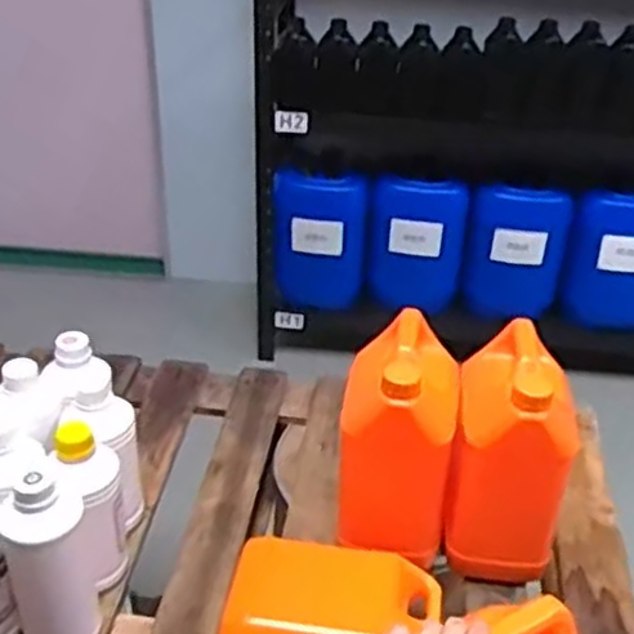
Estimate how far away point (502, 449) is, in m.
1.001
